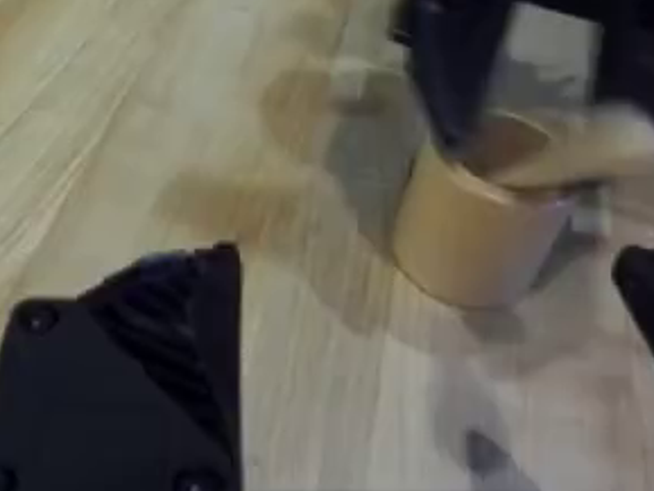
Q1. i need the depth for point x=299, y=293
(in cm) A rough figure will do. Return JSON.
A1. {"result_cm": 32}

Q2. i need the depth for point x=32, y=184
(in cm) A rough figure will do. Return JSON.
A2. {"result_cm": 33}

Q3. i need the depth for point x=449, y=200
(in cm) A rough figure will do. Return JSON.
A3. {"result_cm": 30}

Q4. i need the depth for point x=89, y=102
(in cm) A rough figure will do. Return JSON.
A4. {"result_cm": 37}

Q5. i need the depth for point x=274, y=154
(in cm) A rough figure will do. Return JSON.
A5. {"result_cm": 37}

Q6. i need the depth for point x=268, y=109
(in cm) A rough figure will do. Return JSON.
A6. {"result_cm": 39}

